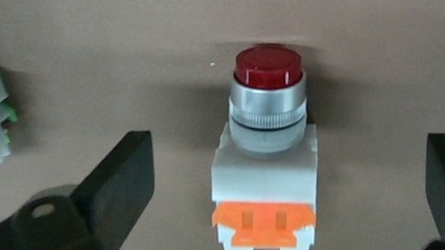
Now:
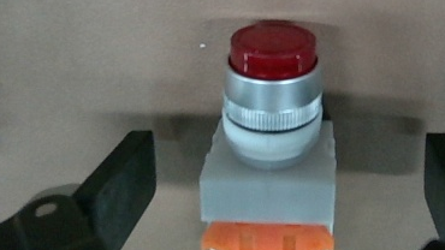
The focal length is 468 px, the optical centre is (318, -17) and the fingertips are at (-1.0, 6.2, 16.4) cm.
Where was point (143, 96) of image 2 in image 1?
[165, 104]
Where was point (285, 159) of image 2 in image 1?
[278, 151]
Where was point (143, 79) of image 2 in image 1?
[166, 90]
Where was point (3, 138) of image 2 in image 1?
[49, 140]
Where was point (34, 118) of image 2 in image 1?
[75, 123]
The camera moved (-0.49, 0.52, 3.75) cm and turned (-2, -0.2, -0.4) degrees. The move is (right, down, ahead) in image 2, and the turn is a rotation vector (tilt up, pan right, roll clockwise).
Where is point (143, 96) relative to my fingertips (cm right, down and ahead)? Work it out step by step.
In image 1: (165, 104)
Lens distortion: small
Without the rotation = (165, 104) rotated by (2, 0.2, 0.4) degrees = (167, 86)
Disparity in x = 167 - 143 = 24 px
Pixels from centre = 167 - 318 = -151 px
Depth = (focal length * move right - pixels from centre * move ahead) / disparity = (468 * (-0.49) - (-151) * 3.75) / 24 = (-229.32 - (-566.25)) / 24 = 336.93 / 24 = 14.0 cm
Right of the camera = (x - centre x) * depth / focal length = (143 - 318) * 14.0 / 468 = -5.2 cm
Down from the camera = (y - centre y) * depth / focal length = (96 - (-17)) * 14.0 / 468 = 3.4 cm
Offset = (right, down, depth) - fingertips = (-5.2, 3.4, 14.0) - (-1.0, 6.2, 16.4) = (-4.2, -2.8, -2.4) cm
Would the fingertips close on that exact spot? no
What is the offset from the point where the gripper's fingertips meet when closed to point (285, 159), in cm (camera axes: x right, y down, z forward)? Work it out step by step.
In image 1: (278, 151)
Lens distortion: small
Without the rotation = (278, 151) rotated by (2, 0.2, 0.4) degrees = (279, 132)
Disparity in y = 132 - 159 = -27 px
Pixels from centre = 132 - (-17) = 149 px
Depth = (focal length * move down - pixels from centre * move ahead) / disparity = (468 * 0.52 - 149 * 3.75) / (-27) = (243.36 - 558.75) / (-27) = -315.39 / (-27) = 11.7 cm
Right of the camera = (x - centre x) * depth / focal length = (285 - 318) * 11.7 / 468 = -0.8 cm
Down from the camera = (y - centre y) * depth / focal length = (159 - (-17)) * 11.7 / 468 = 4.4 cm
Offset = (right, down, depth) - fingertips = (-0.8, 4.4, 11.7) - (-1.0, 6.2, 16.4) = (0.2, -1.8, -4.7) cm
Would the fingertips close on that exact spot? no
